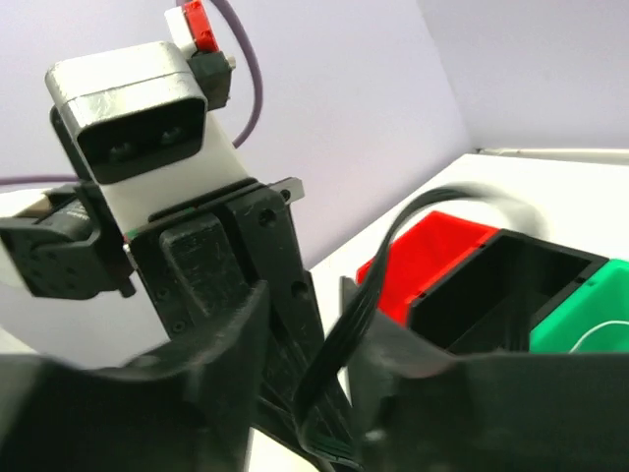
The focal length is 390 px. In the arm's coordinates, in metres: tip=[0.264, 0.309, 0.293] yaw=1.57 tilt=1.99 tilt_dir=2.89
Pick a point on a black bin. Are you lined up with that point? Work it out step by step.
Black bin: pixel (462, 314)
Spot straight below the gripper: (302, 288)
Offset right in the image: about 0.066 m
Offset up in the image: about 0.236 m, after correcting for the viewing angle (in raw pixels, the point is below the landing spot)
Image right, in the arm's axes = (cos(yaw), sin(yaw)) = (cos(1.57), sin(1.57)) = (0.001, 1.000)
Image up, in the arm's axes = (-sin(yaw), cos(yaw)) = (-1.000, 0.001)
Move = offset right * image right + offset up * image up = 0.066 * (0.001, 1.000) + 0.236 * (-1.000, 0.001) = (-0.236, 0.066) m
New position = tip + move = (0.264, 0.309) + (-0.236, 0.066) = (0.028, 0.375) m
Length of the move = sqrt((-0.236)^2 + 0.066^2) = 0.245 m
Lined up (within 0.02 m)? 0.245 >= 0.02, so no
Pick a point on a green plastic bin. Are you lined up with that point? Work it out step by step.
Green plastic bin: pixel (601, 300)
Spot straight below the gripper: (302, 288)
Offset right in the image: about 0.165 m
Offset up in the image: about 0.141 m, after correcting for the viewing angle (in raw pixels, the point is below the landing spot)
Image right, in the arm's axes = (cos(yaw), sin(yaw)) = (cos(1.57), sin(1.57)) = (0.001, 1.000)
Image up, in the arm's axes = (-sin(yaw), cos(yaw)) = (-1.000, 0.001)
Move = offset right * image right + offset up * image up = 0.165 * (0.001, 1.000) + 0.141 * (-1.000, 0.001) = (-0.141, 0.165) m
New position = tip + move = (0.264, 0.309) + (-0.141, 0.165) = (0.123, 0.474) m
Length of the move = sqrt((-0.141)^2 + 0.165^2) = 0.217 m
Lined up (within 0.02 m)? 0.217 >= 0.02, so no
